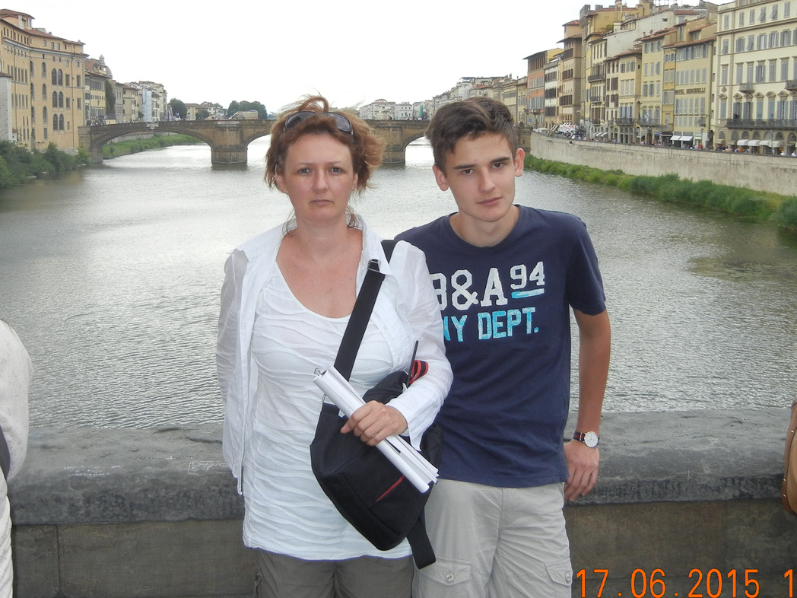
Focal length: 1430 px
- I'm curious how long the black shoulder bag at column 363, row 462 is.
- 0.65 m.
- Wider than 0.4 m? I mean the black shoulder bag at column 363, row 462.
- No.
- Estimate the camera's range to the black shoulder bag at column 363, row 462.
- 3.02 m.
